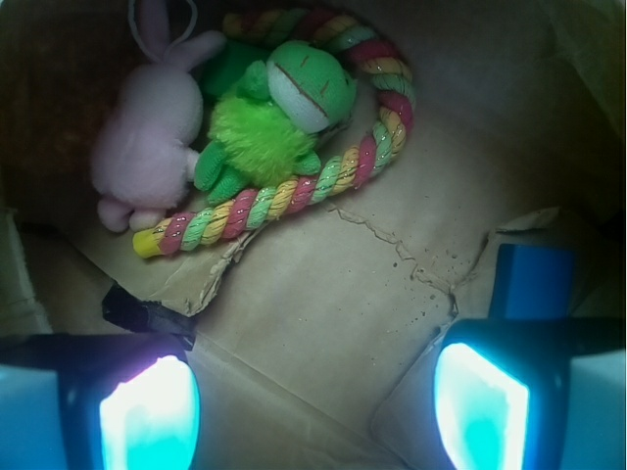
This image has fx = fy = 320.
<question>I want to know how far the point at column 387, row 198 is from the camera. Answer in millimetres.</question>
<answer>171 mm</answer>
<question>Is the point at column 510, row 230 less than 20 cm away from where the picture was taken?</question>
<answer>Yes</answer>
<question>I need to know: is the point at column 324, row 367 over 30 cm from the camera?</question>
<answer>No</answer>
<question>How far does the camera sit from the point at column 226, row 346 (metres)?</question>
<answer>0.159 m</answer>
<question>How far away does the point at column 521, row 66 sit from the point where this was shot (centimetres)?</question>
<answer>13.6 cm</answer>
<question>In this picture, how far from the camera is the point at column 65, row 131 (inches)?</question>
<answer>6.1 in</answer>
